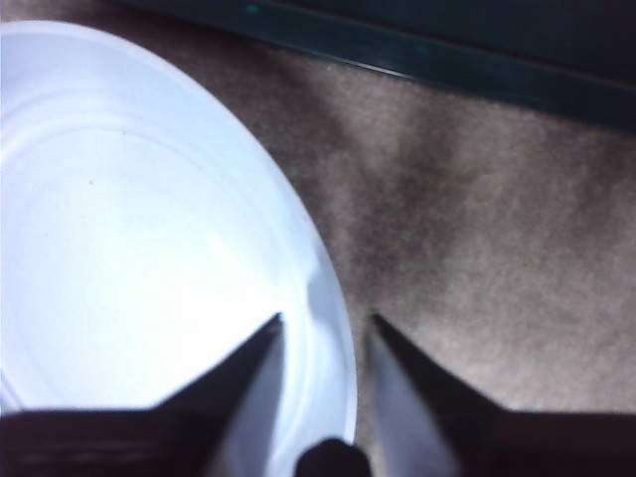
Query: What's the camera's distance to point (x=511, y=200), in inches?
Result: 4.8
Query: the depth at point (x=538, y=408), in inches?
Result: 5.2
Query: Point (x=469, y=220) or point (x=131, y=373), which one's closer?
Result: point (x=469, y=220)
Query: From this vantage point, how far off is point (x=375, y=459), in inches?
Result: 6.1
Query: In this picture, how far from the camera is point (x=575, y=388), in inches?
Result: 5.1
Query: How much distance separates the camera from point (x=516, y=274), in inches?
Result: 5.0
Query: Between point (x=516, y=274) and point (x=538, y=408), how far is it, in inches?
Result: 1.6
